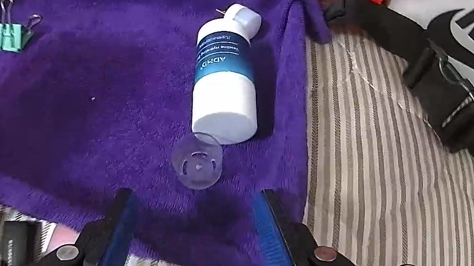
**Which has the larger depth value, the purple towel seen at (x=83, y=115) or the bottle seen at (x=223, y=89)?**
The purple towel, it's more distant.

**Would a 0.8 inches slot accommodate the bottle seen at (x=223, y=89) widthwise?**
no

